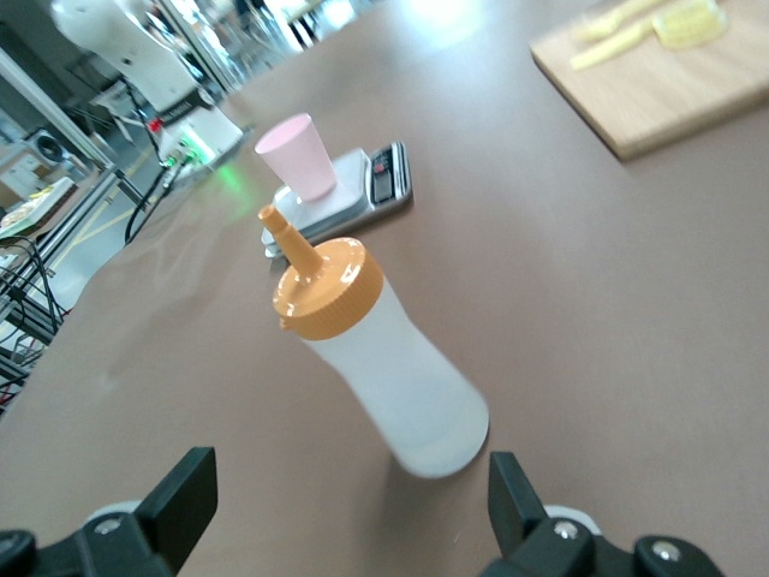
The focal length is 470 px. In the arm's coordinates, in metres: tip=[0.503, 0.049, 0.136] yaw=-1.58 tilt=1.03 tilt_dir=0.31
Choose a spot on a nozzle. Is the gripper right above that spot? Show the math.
Nozzle: at (300, 253)
Going straight down, the gripper lands at: (489, 572)
Offset right in the picture: about -0.016 m
Offset up in the picture: about 0.094 m
Picture right, in the arm's axes = (cos(yaw), sin(yaw)) = (cos(-1.58), sin(-1.58)) = (-0.009, -1.000)
Picture up, in the arm's axes = (-sin(yaw), cos(yaw)) = (1.000, -0.009)
Move = offset right * picture right + offset up * picture up = -0.016 * (-0.009, -1.000) + 0.094 * (1.000, -0.009) = (0.094, 0.015) m
New position = tip + move = (0.503, 0.049) + (0.094, 0.015) = (0.597, 0.064) m
Distance to move = sqrt(0.094^2 + 0.015^2) = 0.095 m
Lined up (within 0.02 m)? 0.095 >= 0.02, so no
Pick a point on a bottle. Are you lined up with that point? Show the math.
Bottle: at (334, 297)
Going straight down, the gripper lands at: (489, 572)
Offset right in the picture: about -0.005 m
Offset up in the picture: about 0.071 m
Picture right, in the arm's axes = (cos(yaw), sin(yaw)) = (cos(-1.58), sin(-1.58)) = (-0.009, -1.000)
Picture up, in the arm's axes = (-sin(yaw), cos(yaw)) = (1.000, -0.009)
Move = offset right * picture right + offset up * picture up = -0.005 * (-0.009, -1.000) + 0.071 * (1.000, -0.009) = (0.071, 0.004) m
New position = tip + move = (0.503, 0.049) + (0.071, 0.004) = (0.574, 0.053) m
Distance to move = sqrt(0.071^2 + 0.004^2) = 0.071 m
Lined up (within 0.02 m)? 0.071 >= 0.02, so no
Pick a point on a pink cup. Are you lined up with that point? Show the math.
Pink cup: at (292, 149)
Going straight down, the gripper lands at: (489, 572)
Offset right in the picture: about -0.121 m
Offset up in the picture: about 0.426 m
Picture right, in the arm's axes = (cos(yaw), sin(yaw)) = (cos(-1.58), sin(-1.58)) = (-0.009, -1.000)
Picture up, in the arm's axes = (-sin(yaw), cos(yaw)) = (1.000, -0.009)
Move = offset right * picture right + offset up * picture up = -0.121 * (-0.009, -1.000) + 0.426 * (1.000, -0.009) = (0.427, 0.117) m
New position = tip + move = (0.503, 0.049) + (0.427, 0.117) = (0.930, 0.166) m
Distance to move = sqrt(0.427^2 + 0.117^2) = 0.443 m
Lined up (within 0.02 m)? 0.443 >= 0.02, so no
